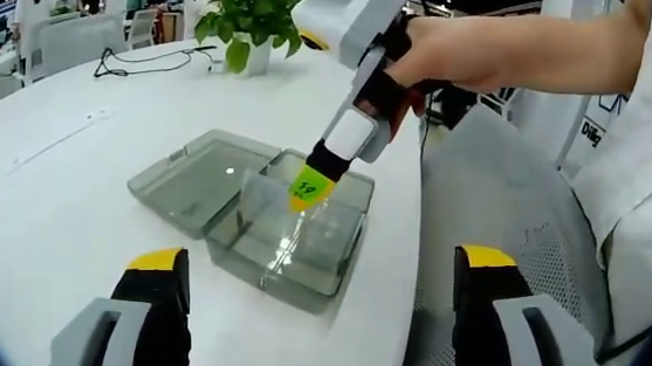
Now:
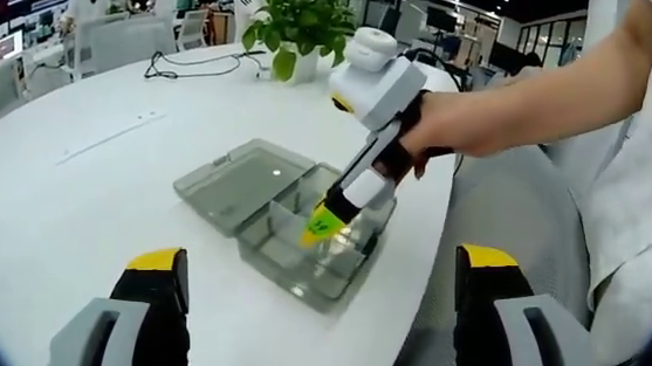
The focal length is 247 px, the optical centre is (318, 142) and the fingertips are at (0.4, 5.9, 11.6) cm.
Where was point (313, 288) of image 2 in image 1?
[301, 286]
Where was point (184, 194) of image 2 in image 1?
[140, 194]
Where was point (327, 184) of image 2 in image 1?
[297, 168]
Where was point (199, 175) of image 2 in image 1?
[155, 173]
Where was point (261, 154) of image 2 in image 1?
[220, 146]
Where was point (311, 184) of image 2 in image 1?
[280, 171]
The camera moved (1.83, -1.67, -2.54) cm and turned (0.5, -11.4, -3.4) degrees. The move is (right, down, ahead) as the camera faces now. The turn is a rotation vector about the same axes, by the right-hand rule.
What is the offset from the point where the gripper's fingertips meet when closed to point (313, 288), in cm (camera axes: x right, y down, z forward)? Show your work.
In image 1: (301, 286)
Lens distortion: large, but it has little effect on this depth
With the camera's turn undone = (301, 286) rotated by (-0.5, 11.4, 3.4) degrees = (342, 289)
Disparity in x = 342 - 313 = 29 px
Pixels from centre = 342 - 318 = 24 px
Depth = (focal length · move right - pixels from centre · move ahead) / disparity = (247 · 1.83 - 24 · (-2.54)) / 29 = (452.01 - (-60.96)) / 29 = 512.97 / 29 = 17.7 cm
Right of the camera ≈ -0.5 cm
Down from the camera ≈ 12.0 cm
Offset = (right, down, depth) - fingertips = (-0.5, 12.0, 17.7) - (0.4, 5.9, 11.6) = (-0.9, 6.1, 6.1) cm
Between the fingers? no
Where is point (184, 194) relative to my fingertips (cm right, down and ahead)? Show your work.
In image 1: (140, 194)
Lens distortion: too large to triangulate
Depth ≈ 26.0 cm
Right of the camera ≈ -16.1 cm
Down from the camera ≈ 6.3 cm
Offset = (right, down, depth) - fingertips = (-16.1, 6.3, 26.0) - (0.4, 5.9, 11.6) = (-16.5, 0.4, 14.4) cm
Between the fingers? no
